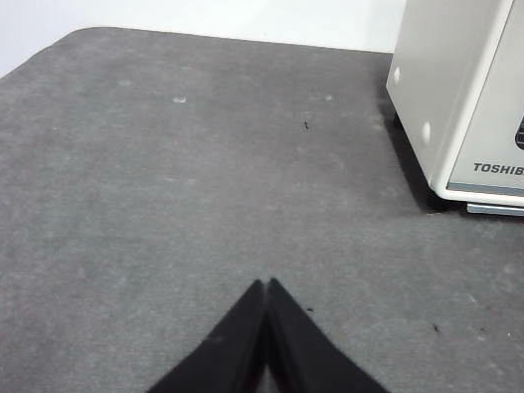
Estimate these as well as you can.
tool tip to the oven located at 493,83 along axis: 0.181 m
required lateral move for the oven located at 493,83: right
